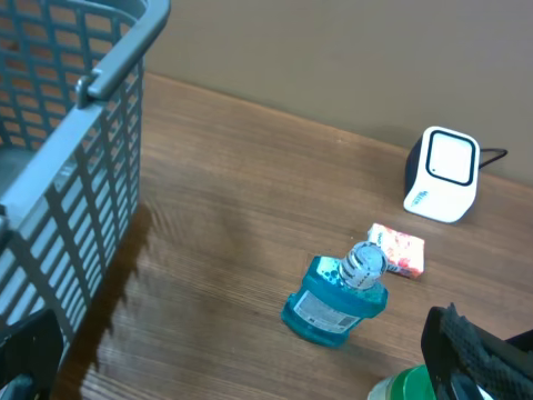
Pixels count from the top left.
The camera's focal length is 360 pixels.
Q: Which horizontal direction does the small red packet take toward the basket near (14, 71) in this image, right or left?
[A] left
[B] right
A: [A] left
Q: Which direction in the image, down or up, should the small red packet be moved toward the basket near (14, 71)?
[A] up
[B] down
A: [A] up
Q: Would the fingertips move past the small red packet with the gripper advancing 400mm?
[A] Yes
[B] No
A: [A] Yes
